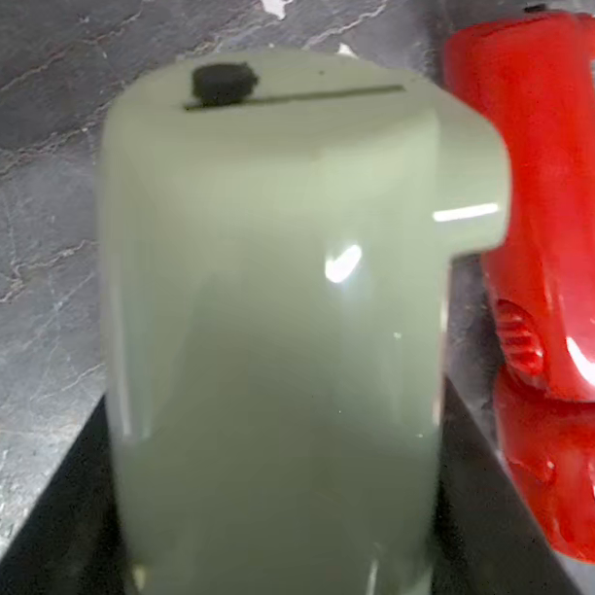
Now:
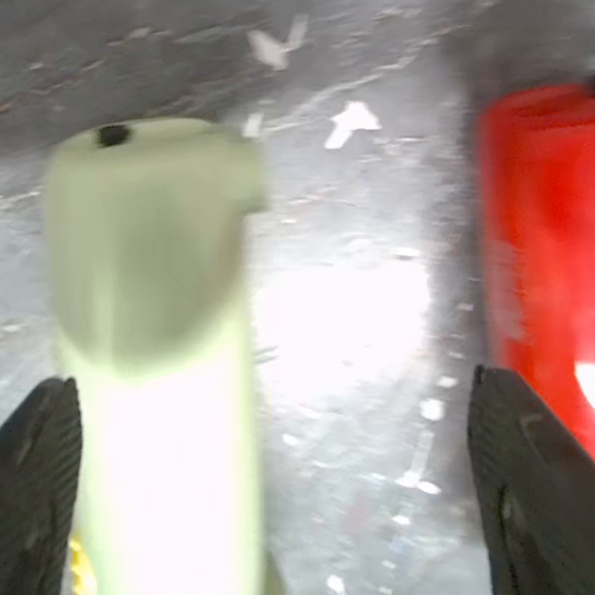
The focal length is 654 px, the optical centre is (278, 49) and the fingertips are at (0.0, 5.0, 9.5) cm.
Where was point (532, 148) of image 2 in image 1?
[488, 50]
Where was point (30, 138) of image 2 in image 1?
[81, 81]
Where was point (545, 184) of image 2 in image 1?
[498, 86]
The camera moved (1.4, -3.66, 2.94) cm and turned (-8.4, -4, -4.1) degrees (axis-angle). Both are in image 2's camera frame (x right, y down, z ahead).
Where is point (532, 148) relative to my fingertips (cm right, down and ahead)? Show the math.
Match in image 1: (488, 50)
Lens distortion: small
Without the rotation = (488, 50) rotated by (8.4, 4, 4.1) degrees = (545, -30)
Disparity in y = -30 − 148 = -178 px
Pixels from centre = -30 − 49 = -79 px
Depth = (focal length × move down − pixels from centre × move ahead) ÷ disparity = (654 × (-3.66) − (-79) × 2.94) ÷ (-178) = (-2393.64 − (-232.26)) ÷ (-178) = -2161.38 ÷ (-178) = 12.1 cm
Right of the camera = (x − centre x) × depth ÷ focal length = (532 − 278) × 12.1 ÷ 654 = 4.7 cm
Down from the camera = (y − centre y) × depth ÷ focal length = (148 − 49) × 12.1 ÷ 654 = 1.8 cm
From the fingertips = (right, down, depth) − fingertips = (4.7, 1.8, 12.1) − (0.0, 5.0, 9.5) = (4.7, -3.2, 2.6) cm
Would closing now pinch that exact spot? no
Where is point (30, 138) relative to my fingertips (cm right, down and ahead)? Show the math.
Match in image 1: (81, 81)
Lens distortion: small
Without the rotation = (81, 81) rotated by (8.4, 4, 4.1) degrees = (131, -27)
Disparity in y = -27 − 138 = -165 px
Pixels from centre = -27 − 49 = -76 px
Depth = (focal length × move down − pixels from centre × move ahead) ÷ disparity = (654 × (-3.66) − (-76) × 2.94) ÷ (-165) = (-2393.64 − (-223.44)) ÷ (-165) = -2170.2 ÷ (-165) = 13.2 cm
Right of the camera = (x − centre x) × depth ÷ focal length = (30 − 278) × 13.2 ÷ 654 = -5.0 cm
Down from the camera = (y − centre y) × depth ÷ focal length = (138 − 49) × 13.2 ÷ 654 = 1.8 cm
From the fingertips = (right, down, depth) − fingertips = (-5.0, 1.8, 13.2) − (0.0, 5.0, 9.5) = (-5.0, -3.2, 3.7) cm
Would closing now pinch that exact spot? no
